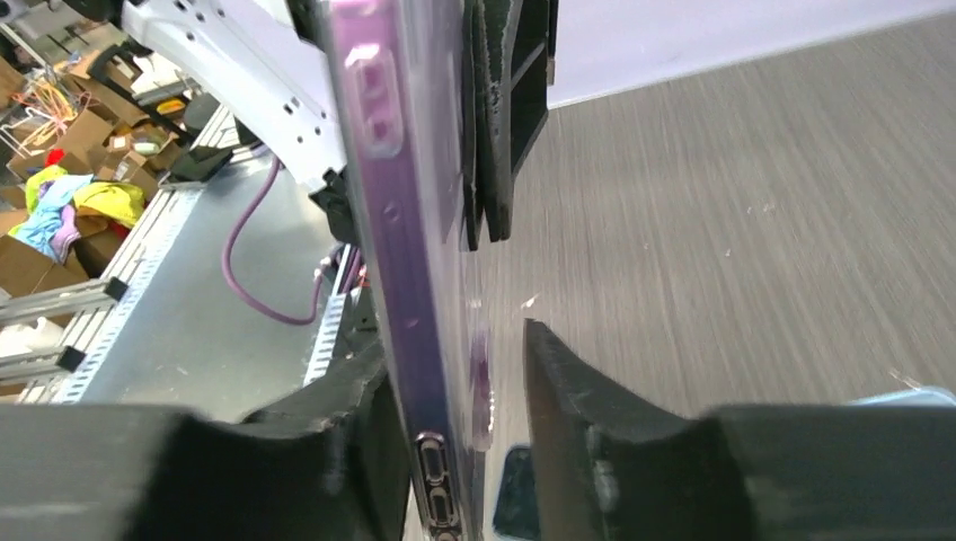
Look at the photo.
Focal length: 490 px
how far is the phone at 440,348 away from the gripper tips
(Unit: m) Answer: roughly 0.073 m
